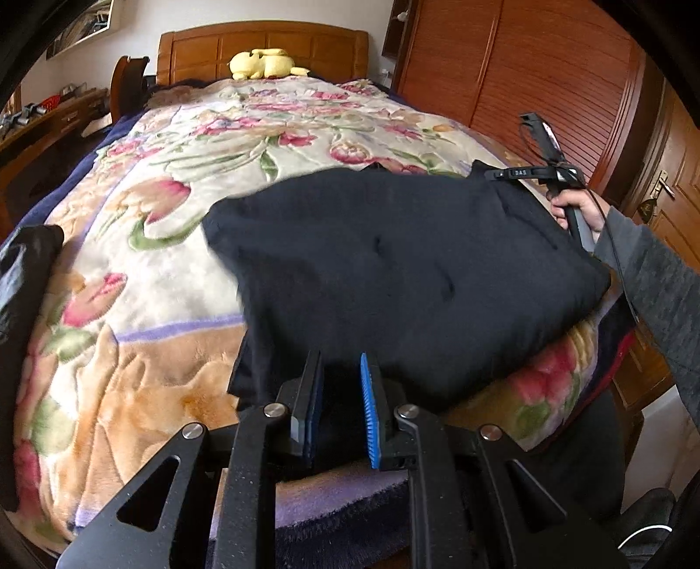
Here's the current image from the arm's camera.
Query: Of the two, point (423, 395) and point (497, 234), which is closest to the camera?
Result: Point (423, 395).
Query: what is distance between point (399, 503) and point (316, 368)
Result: ~95 mm.
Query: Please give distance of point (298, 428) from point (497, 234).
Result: ~237 mm.
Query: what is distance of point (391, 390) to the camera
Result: ~90 mm.
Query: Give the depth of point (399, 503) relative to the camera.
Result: ~112 mm.
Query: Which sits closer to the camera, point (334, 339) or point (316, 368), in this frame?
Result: Point (316, 368).
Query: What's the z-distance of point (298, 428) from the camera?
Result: ~70 mm.
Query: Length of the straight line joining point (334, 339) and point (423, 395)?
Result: ~57 mm.
